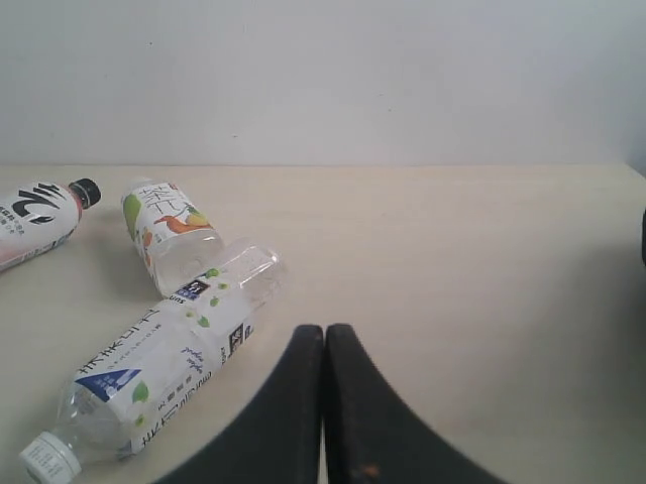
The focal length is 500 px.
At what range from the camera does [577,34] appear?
23.21 inches

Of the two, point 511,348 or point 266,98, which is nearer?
point 511,348

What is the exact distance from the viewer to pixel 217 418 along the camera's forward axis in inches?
13.31

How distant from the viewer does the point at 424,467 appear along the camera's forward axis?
64mm

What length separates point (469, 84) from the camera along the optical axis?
0.628 meters

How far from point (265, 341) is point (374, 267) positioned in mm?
140

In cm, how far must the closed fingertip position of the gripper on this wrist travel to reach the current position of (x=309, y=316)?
31.0

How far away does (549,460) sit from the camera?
313 mm

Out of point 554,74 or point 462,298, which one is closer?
point 462,298

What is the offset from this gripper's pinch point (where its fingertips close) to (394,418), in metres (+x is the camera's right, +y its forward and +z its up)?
(0.012, -0.043, 0.002)

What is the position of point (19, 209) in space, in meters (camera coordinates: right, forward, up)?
(-0.278, 0.462, 0.013)

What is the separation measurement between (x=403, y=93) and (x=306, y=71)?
4.99 inches

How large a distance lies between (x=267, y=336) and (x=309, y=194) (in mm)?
255

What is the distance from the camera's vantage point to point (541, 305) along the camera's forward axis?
1.443 feet

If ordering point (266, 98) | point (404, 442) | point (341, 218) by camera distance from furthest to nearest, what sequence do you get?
point (266, 98) → point (341, 218) → point (404, 442)

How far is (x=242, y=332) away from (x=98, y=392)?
4.20 inches

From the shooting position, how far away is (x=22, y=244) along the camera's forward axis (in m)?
0.460

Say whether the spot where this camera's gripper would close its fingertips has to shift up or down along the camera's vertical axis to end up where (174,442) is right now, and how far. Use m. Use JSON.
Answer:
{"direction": "down", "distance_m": 0.109}

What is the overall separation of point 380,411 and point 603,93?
676 millimetres

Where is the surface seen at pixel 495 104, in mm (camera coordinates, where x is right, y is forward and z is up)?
(223, 642, 153)

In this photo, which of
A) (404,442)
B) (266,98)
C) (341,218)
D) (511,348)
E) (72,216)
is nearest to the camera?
(404,442)

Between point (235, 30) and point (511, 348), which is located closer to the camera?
point (511, 348)

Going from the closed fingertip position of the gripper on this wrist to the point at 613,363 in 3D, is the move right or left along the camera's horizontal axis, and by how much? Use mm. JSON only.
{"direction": "right", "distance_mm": 222}

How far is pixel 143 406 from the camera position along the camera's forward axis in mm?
292

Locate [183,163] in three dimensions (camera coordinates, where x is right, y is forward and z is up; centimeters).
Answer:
(-19.4, 70.0, 8.4)

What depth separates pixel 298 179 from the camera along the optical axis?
2.169ft
